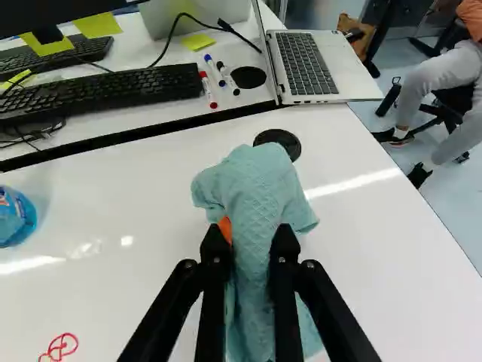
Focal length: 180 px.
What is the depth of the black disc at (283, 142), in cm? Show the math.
True size: about 8.5 cm
Edge pixels: (259, 133), (300, 150)
Apparent size = sqrt((300 - 259)^2 + (150 - 133)^2) = 44 px
Depth = focal length * true size / apparent size = 180 * 8.5 / 44 = 34.8 cm
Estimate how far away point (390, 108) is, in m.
1.492
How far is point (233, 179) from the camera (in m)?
0.128
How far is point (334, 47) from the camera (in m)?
0.471
